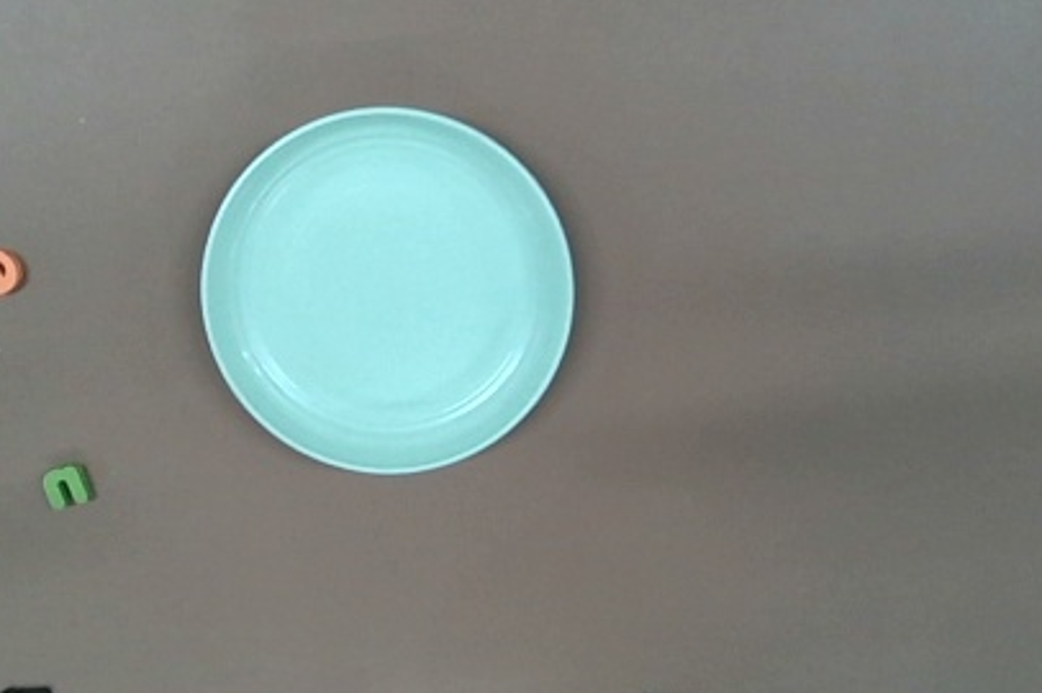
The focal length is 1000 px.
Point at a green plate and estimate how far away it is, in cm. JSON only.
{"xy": [386, 291], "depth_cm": 54.7}
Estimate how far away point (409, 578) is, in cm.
59.9
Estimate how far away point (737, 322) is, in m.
0.553
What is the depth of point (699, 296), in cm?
55.0
